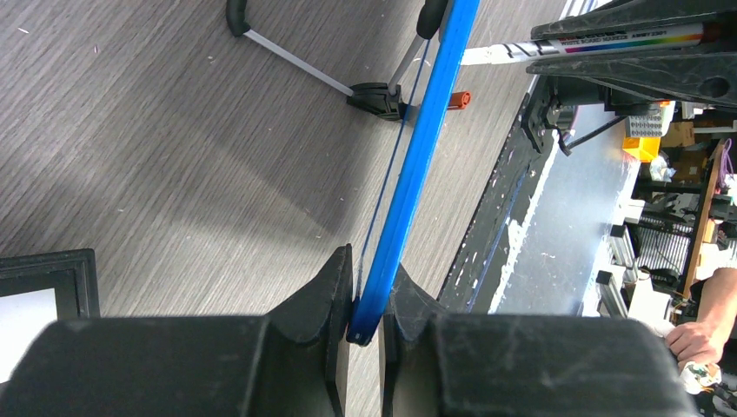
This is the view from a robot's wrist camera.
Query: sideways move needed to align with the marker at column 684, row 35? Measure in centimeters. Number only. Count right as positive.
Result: +14.0
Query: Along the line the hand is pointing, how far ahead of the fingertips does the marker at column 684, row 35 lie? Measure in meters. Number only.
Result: 0.080
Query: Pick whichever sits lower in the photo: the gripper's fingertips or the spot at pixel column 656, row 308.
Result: the spot at pixel column 656, row 308
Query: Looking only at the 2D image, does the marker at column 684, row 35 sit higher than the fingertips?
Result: yes
